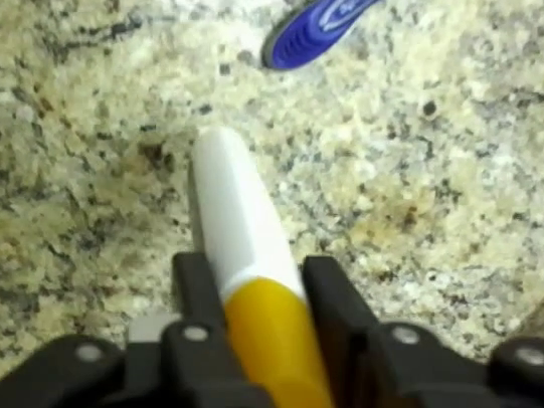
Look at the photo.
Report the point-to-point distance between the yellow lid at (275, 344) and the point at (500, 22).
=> I'd say 18.7 cm.
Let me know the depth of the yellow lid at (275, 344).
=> Approximately 14.3 cm.
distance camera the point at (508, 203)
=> 31.3 cm, roughly.
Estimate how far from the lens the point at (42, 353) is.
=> The point at (42, 353) sits about 11.5 cm away.
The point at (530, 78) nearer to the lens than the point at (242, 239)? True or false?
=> False
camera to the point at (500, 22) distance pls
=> About 28.6 cm from the camera.
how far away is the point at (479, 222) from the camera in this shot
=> 31.3 cm or so.
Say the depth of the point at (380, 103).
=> Approximately 28.7 cm.
